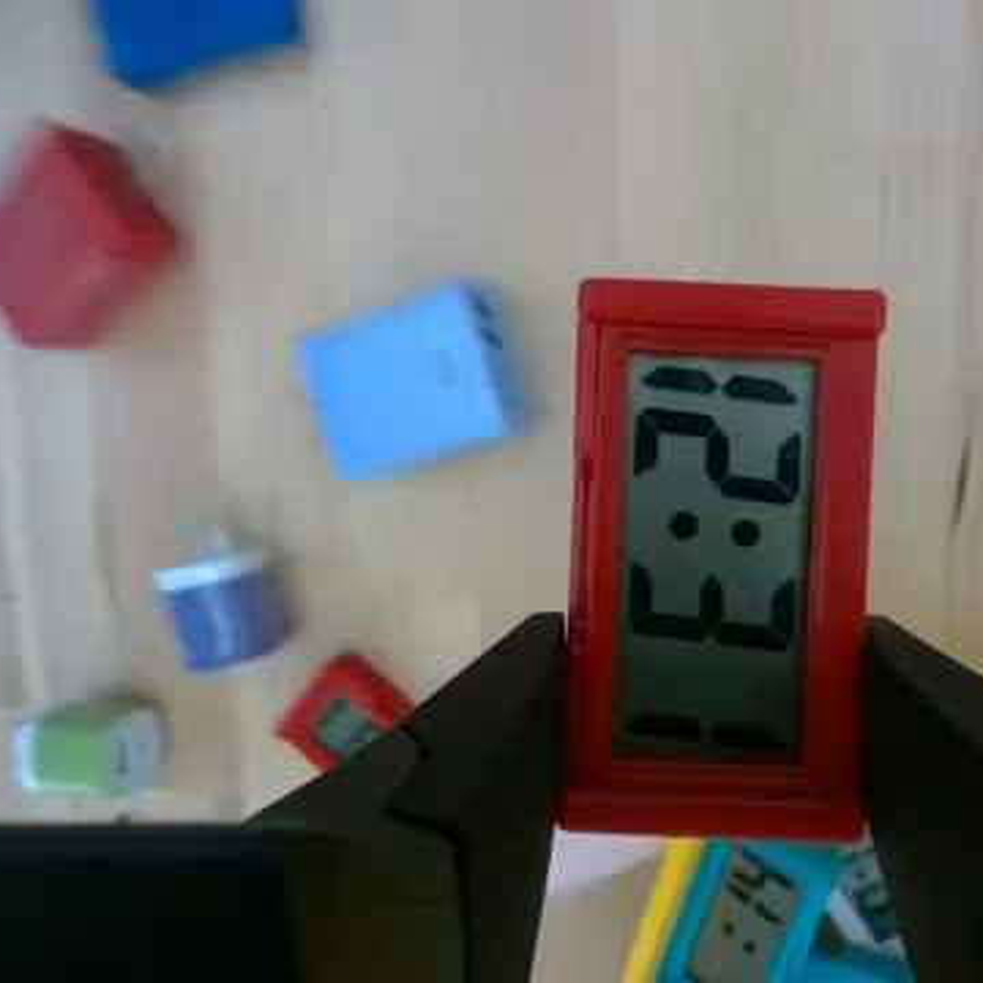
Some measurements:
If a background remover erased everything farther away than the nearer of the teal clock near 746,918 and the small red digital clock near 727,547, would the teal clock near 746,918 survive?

no

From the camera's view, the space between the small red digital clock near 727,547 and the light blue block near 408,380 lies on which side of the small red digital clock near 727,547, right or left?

left

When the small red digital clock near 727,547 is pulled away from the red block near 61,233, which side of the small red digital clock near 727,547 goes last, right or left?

left

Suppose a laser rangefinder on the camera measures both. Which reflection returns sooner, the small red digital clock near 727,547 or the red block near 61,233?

the small red digital clock

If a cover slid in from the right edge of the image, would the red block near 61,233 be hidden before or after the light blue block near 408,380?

after

